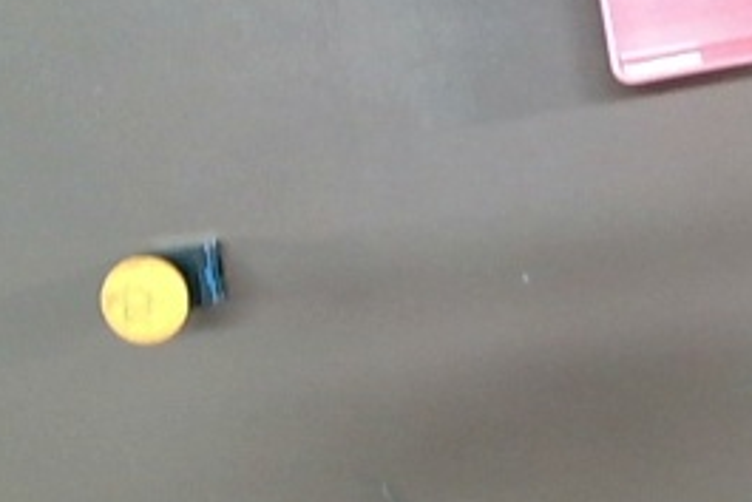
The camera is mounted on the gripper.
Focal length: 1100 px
### 8 cm wide hole, the yellow button pass or not
Yes.

### What distance separates the yellow button from the camera?
48.2 cm.

